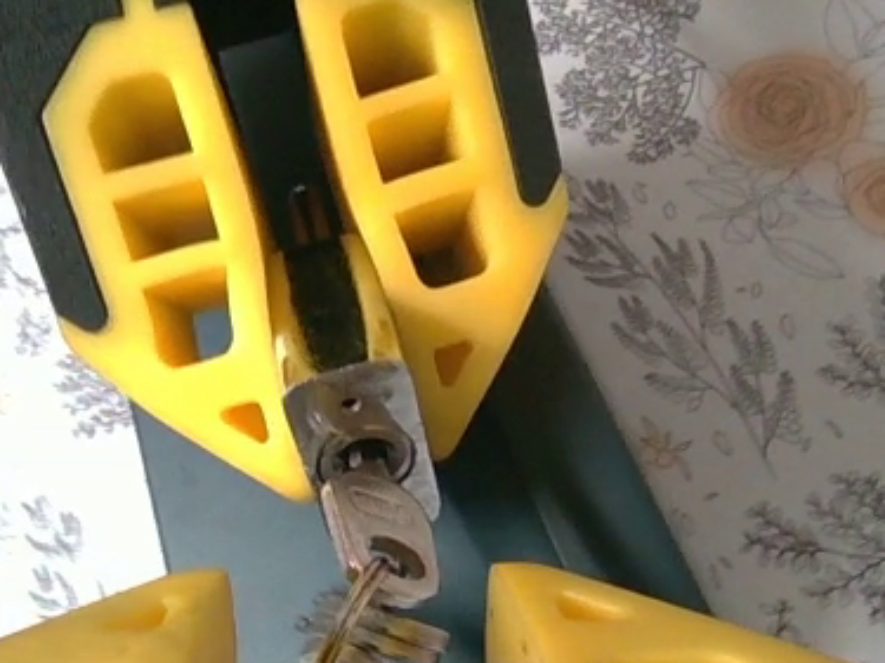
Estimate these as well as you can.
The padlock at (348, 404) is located 0.02m from the end effector's fingertips.
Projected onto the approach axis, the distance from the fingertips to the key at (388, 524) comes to 0.01m.
